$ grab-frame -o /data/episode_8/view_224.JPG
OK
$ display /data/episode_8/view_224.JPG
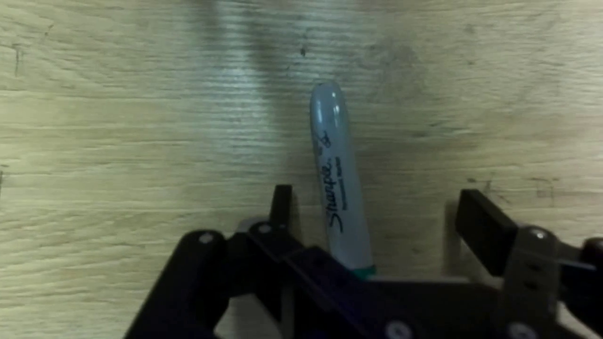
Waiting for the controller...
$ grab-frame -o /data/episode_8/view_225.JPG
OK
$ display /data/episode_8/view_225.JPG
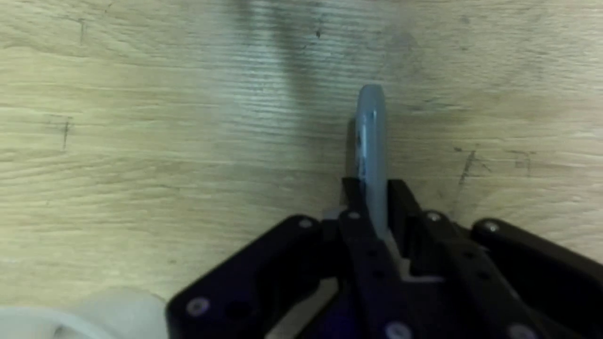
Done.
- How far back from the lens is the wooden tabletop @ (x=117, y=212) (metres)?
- 0.210 m
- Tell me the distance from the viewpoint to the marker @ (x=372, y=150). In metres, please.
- 0.169 m
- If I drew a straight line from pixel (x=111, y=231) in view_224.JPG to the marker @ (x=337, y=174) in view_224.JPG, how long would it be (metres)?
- 0.115 m
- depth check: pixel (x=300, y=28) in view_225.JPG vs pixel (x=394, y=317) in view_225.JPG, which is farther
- pixel (x=300, y=28) in view_225.JPG
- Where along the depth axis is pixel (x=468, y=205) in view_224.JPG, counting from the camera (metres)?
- 0.151 m
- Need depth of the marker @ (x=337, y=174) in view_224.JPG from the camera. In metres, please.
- 0.158 m
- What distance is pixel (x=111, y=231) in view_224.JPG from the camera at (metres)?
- 0.172 m
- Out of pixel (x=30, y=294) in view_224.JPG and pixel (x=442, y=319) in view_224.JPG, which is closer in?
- pixel (x=442, y=319) in view_224.JPG
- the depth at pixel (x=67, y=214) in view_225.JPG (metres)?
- 0.211 m
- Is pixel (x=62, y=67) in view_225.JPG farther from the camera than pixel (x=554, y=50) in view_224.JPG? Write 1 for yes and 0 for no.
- 1
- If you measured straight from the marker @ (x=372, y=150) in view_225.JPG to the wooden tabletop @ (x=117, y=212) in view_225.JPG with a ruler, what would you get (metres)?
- 0.156 m
